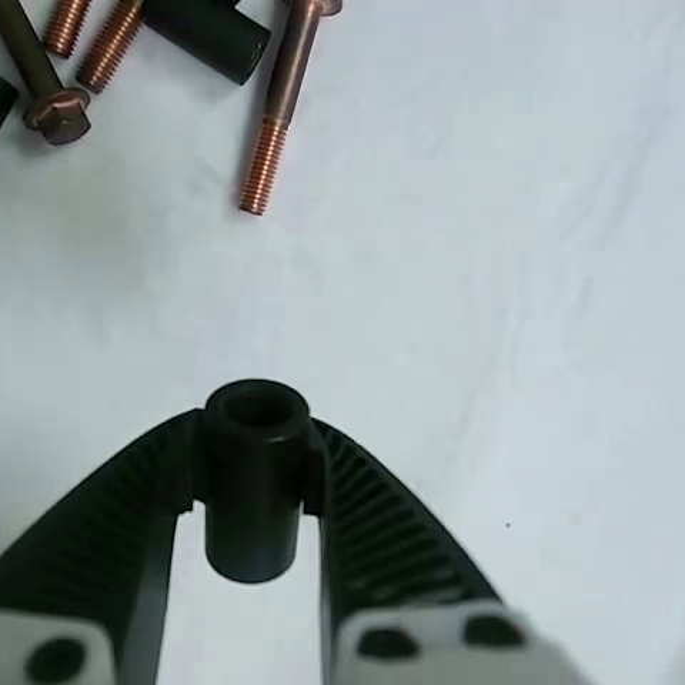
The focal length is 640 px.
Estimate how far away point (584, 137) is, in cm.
21.9
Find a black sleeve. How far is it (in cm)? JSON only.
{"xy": [256, 493], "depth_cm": 12.7}
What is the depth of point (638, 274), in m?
0.226
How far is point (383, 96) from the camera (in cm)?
21.0
